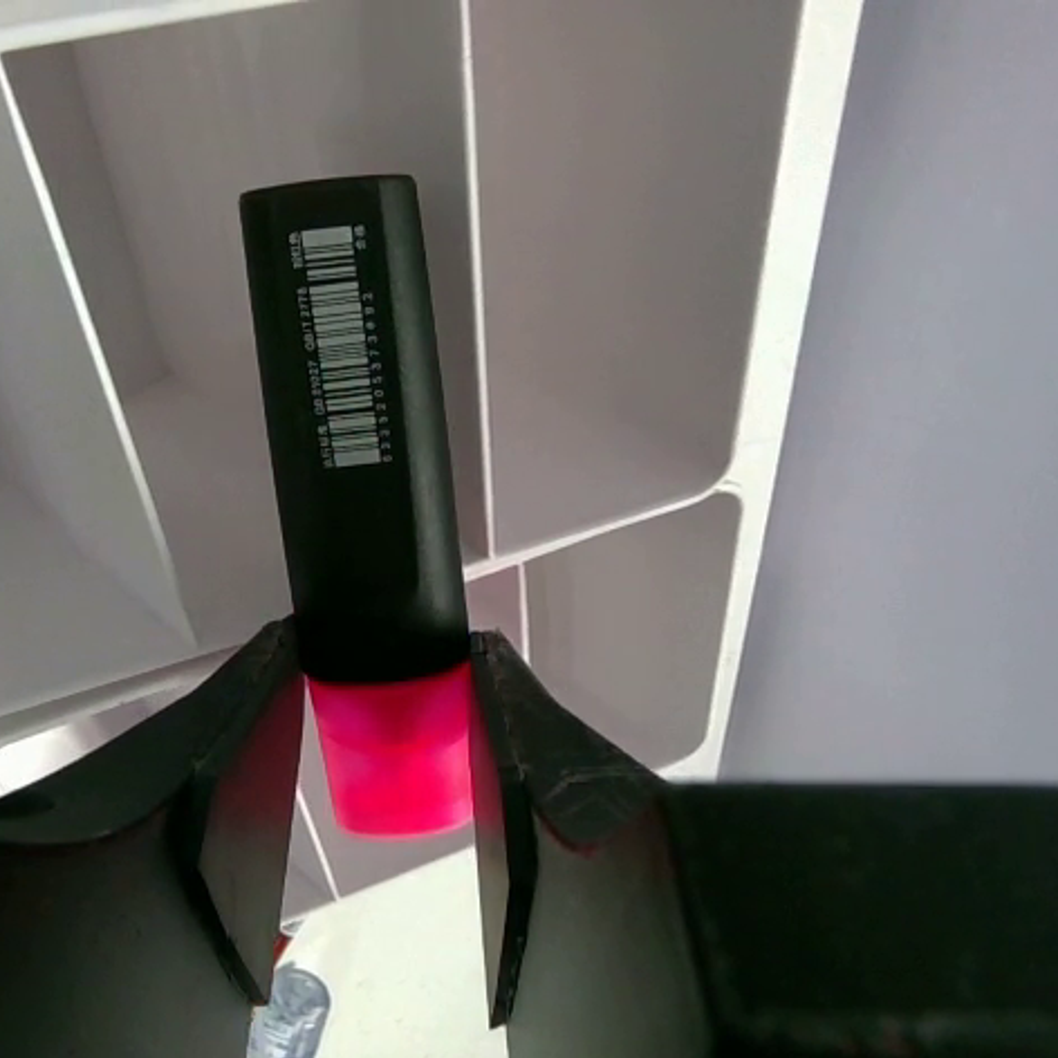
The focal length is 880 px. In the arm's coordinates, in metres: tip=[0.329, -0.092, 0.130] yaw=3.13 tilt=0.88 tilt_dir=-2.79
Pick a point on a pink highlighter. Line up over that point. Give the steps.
Pink highlighter: at (341, 314)
Going straight down, the gripper lands at: (268, 573)
Error right in the image ≈ -0.002 m
Error up in the image ≈ 0.057 m
Image right, in the arm's axes = (cos(yaw), sin(yaw)) = (cos(3.13), sin(3.13)) = (-1.000, 0.012)
Image up, in the arm's axes = (-sin(yaw), cos(yaw)) = (-0.012, -1.000)
Move = error right × image right + error up × image up = -0.002 × (-1.000, 0.012) + 0.057 × (-0.012, -1.000) = (0.001, -0.057) m
Goal = tip + move = (0.329, -0.092) + (0.001, -0.057) = (0.330, -0.149) m
Distance to move = √(0.001² + (-0.057)²) = 0.057 m
Lined up before the move (within 0.02 m)? 0.057 ≥ 0.02, so no
